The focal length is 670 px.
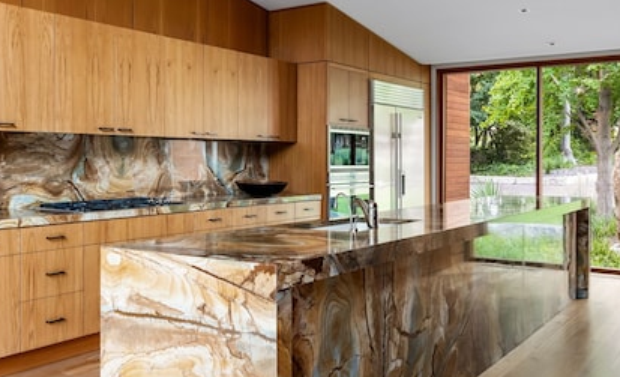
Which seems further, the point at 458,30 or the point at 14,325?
the point at 458,30

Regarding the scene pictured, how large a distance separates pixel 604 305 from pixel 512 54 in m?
2.93

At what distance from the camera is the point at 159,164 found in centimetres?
547

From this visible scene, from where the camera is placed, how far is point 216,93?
216 inches

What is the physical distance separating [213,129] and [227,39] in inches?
39.5

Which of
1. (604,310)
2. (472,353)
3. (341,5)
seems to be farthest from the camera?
(341,5)

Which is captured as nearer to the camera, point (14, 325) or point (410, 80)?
point (14, 325)

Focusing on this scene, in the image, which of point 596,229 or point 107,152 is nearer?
point 107,152

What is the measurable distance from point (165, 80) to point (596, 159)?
4467mm

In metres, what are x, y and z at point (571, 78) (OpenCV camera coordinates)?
(2.76, -1.16, 6.96)

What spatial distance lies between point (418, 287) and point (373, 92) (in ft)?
13.7

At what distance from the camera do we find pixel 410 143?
24.5 feet

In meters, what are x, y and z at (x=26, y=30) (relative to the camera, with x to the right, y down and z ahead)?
(-1.68, -0.93, 4.03)

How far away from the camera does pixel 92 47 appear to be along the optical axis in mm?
4442

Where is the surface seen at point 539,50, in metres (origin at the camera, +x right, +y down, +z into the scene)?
(2.36, -1.42, 6.75)

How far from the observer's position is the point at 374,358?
2586 mm

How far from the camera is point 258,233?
2.75 meters

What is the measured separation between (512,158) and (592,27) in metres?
1.86

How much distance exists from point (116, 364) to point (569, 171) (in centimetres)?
578

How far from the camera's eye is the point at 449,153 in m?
7.84

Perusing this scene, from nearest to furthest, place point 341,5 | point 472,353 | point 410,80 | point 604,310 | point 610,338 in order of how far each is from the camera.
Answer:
1. point 472,353
2. point 610,338
3. point 604,310
4. point 341,5
5. point 410,80

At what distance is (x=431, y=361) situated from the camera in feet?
9.86

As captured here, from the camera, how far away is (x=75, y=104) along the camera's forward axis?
4.35 metres
